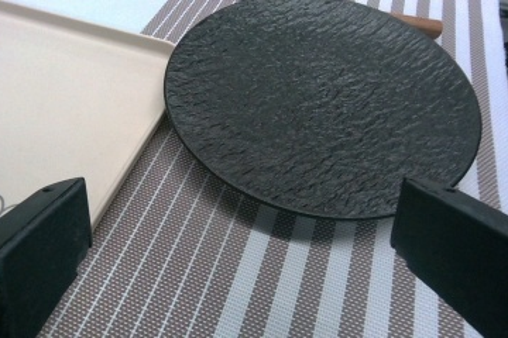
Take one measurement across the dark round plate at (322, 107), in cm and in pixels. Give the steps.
True size: about 20.2 cm
Edges: (168, 109), (479, 109)
Apparent size = 479 - 168 = 311 px
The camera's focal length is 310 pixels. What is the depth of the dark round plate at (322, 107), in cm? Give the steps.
Depth = focal length * true size / apparent size = 310 * 20.2 / 311 = 20.1 cm
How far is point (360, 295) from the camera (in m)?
0.162
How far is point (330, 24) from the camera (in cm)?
25.6
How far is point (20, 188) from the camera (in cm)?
19.7
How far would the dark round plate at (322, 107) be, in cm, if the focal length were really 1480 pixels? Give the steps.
Depth = focal length * true size / apparent size = 1480 * 20.2 / 311 = 96.1 cm
